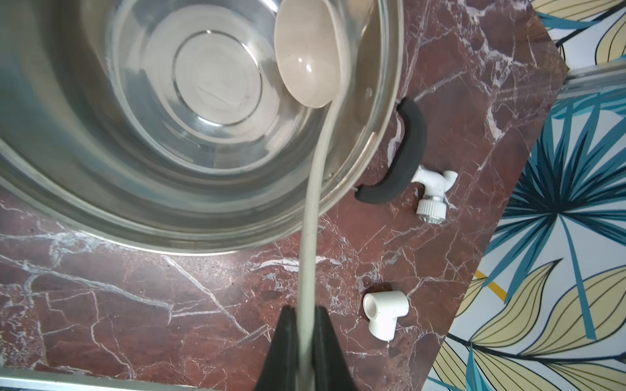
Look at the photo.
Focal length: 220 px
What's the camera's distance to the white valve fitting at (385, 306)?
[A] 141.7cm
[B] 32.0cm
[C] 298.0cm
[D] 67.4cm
[B]
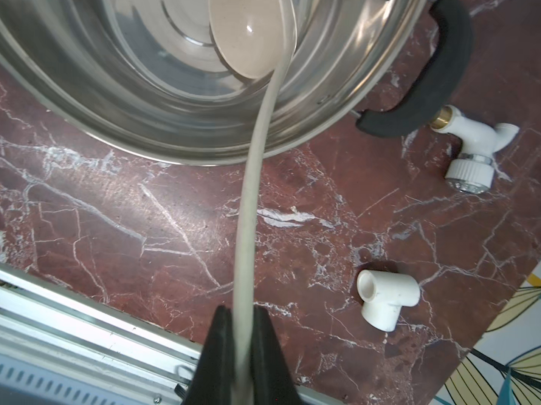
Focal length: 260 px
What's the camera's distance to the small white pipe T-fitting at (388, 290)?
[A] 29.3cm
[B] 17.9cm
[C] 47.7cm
[A]
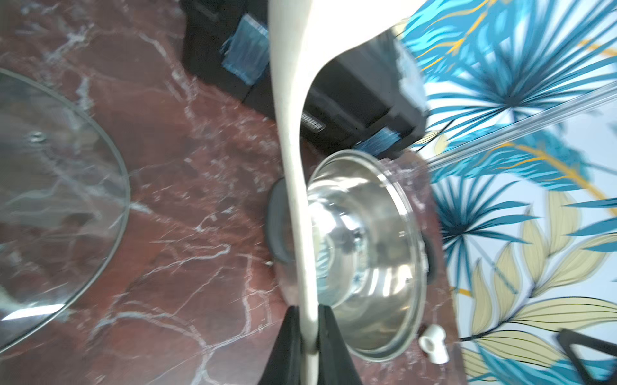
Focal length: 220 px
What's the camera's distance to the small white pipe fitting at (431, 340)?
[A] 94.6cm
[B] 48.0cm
[B]
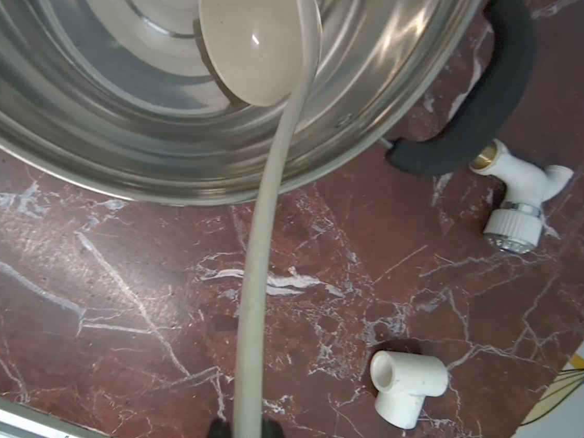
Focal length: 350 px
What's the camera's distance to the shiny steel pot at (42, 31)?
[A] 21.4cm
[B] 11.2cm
[A]
